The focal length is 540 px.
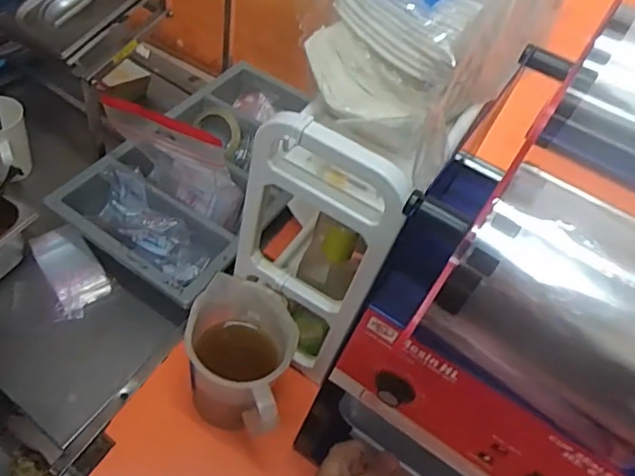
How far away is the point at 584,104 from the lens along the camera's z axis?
0.41 meters

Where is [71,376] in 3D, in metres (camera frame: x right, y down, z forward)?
(-0.359, 0.204, 0.752)

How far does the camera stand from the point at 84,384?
74.9cm

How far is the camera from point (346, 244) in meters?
0.60

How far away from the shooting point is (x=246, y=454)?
638 millimetres

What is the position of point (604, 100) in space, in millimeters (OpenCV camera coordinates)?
(203, -99, 410)

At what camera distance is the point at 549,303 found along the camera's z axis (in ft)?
0.91

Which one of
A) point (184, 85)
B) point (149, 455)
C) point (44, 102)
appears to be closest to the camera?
point (149, 455)

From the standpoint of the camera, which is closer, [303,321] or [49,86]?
[303,321]

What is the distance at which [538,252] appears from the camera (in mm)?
275

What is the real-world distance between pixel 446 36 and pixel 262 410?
15.34 inches

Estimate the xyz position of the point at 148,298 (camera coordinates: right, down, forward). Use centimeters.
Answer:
(-24.7, 8.9, 76.2)

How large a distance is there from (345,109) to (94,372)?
1.759ft

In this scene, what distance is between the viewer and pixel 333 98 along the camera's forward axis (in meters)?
0.51

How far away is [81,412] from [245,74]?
26.99 inches

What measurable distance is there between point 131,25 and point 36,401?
23.27 inches

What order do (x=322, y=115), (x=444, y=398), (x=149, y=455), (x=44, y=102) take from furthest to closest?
(x=44, y=102) > (x=149, y=455) > (x=322, y=115) > (x=444, y=398)

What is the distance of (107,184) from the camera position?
2.779 feet

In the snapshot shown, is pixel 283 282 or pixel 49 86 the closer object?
pixel 283 282

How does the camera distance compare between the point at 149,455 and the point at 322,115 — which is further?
the point at 149,455

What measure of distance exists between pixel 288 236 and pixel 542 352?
0.58 meters

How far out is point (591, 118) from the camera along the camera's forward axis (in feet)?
1.37

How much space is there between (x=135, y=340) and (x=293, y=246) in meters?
0.27
